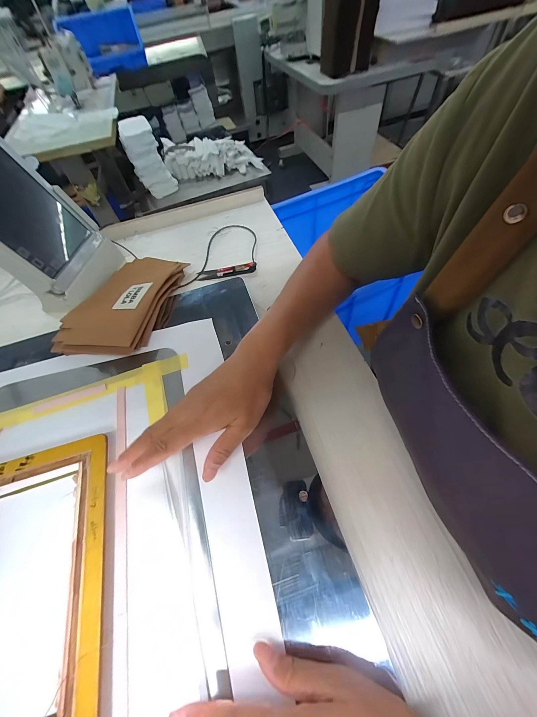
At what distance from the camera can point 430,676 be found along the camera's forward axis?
197 mm

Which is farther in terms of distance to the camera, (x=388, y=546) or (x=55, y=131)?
(x=55, y=131)

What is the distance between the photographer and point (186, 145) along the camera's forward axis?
1.406 meters

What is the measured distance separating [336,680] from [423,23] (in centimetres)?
228.6

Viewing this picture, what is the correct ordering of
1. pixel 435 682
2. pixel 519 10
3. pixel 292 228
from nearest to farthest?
pixel 435 682 → pixel 292 228 → pixel 519 10

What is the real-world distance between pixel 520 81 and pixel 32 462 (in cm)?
49.6

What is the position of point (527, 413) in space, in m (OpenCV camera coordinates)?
(0.149, 0.032, 0.153)

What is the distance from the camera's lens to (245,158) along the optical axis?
4.637 ft

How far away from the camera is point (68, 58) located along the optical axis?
1.459m

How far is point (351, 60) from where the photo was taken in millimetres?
1257

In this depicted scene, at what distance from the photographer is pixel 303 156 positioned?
2362 millimetres

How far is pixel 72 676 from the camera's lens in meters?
0.196

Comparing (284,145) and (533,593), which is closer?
(533,593)

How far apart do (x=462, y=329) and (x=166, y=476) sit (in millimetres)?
294

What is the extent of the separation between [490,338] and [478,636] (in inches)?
9.28

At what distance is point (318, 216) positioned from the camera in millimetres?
708

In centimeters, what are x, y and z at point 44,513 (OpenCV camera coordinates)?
(-23.4, 16.2, 27.9)

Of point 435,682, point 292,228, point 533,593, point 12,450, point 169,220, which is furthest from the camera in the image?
point 292,228

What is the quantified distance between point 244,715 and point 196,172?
1.836 m

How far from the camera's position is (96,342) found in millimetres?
365

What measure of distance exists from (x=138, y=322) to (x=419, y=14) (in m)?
2.090

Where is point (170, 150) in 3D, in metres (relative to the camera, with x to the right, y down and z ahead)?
(-0.518, -1.098, 1.410)

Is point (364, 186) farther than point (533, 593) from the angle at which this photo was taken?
Yes
